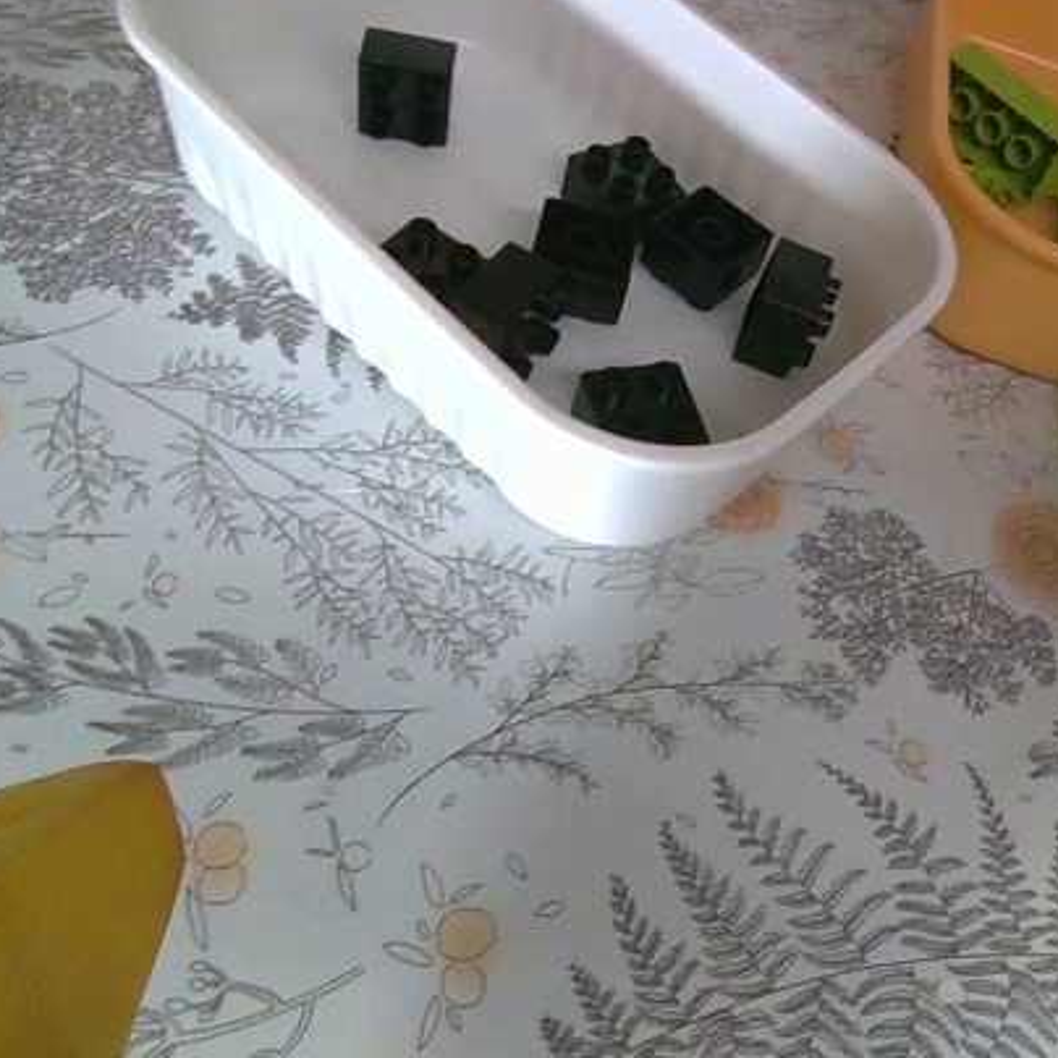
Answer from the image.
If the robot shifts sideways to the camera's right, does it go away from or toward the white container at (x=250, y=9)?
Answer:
away from
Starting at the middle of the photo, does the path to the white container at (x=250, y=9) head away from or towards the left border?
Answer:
towards
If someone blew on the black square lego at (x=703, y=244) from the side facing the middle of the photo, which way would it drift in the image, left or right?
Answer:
right
